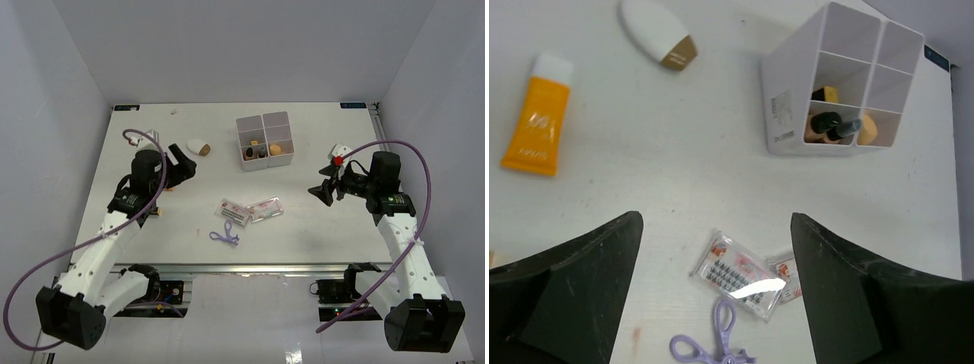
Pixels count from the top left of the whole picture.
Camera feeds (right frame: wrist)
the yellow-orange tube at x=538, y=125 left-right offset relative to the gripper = 17 cm to the left
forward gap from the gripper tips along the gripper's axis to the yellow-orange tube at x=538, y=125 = 13 cm
